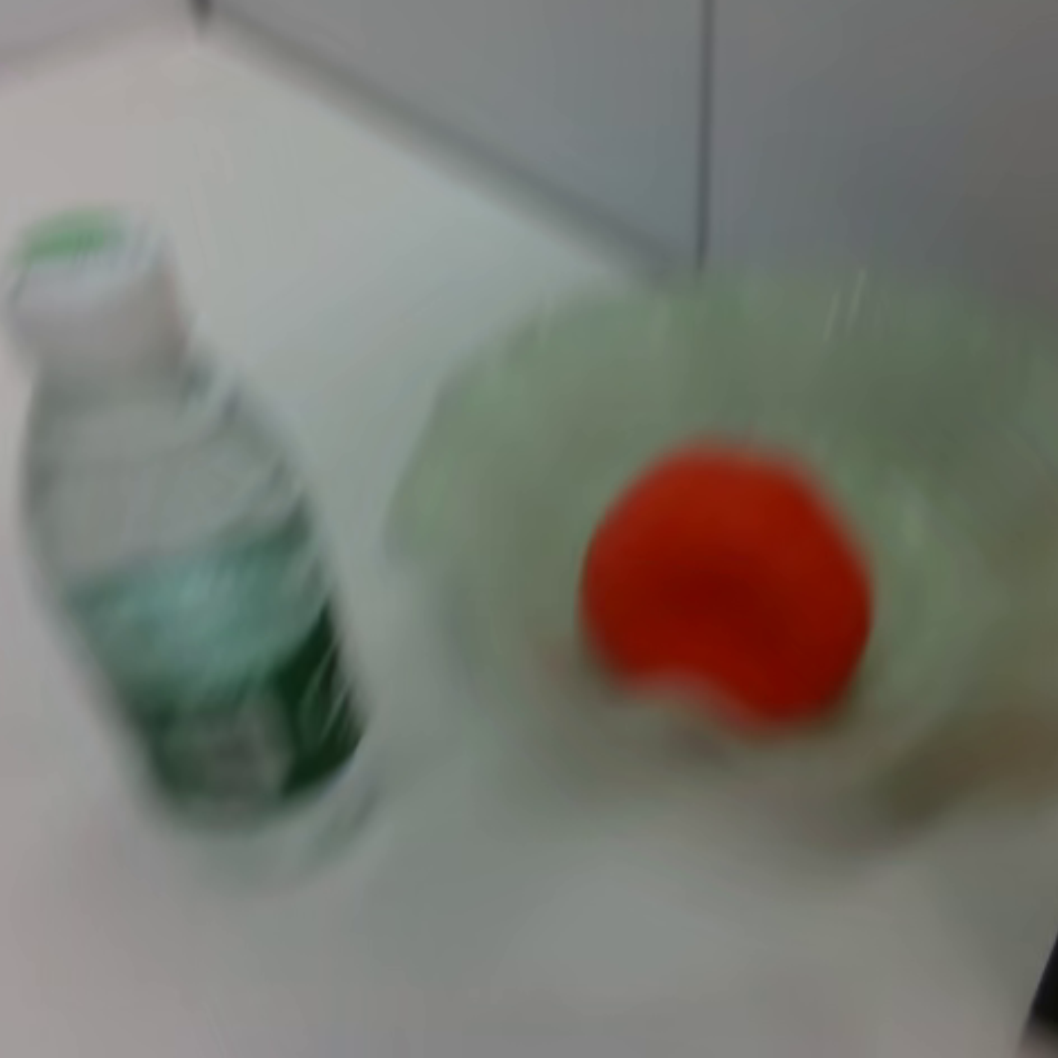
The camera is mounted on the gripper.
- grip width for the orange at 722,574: 0.08 m
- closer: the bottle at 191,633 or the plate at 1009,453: the bottle
